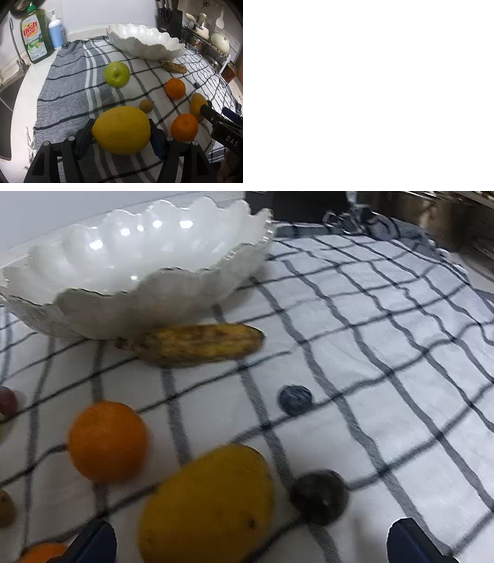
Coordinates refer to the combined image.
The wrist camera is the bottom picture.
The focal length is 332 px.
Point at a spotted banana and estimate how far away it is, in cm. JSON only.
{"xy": [196, 343], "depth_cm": 21.9}
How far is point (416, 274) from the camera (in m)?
0.349
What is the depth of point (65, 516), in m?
0.158
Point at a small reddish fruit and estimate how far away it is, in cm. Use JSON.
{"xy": [6, 399], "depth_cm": 20.4}
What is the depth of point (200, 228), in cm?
35.6
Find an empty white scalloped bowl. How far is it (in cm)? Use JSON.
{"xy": [139, 269], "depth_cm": 35.0}
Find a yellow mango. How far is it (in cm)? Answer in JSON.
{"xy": [207, 512], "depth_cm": 12.7}
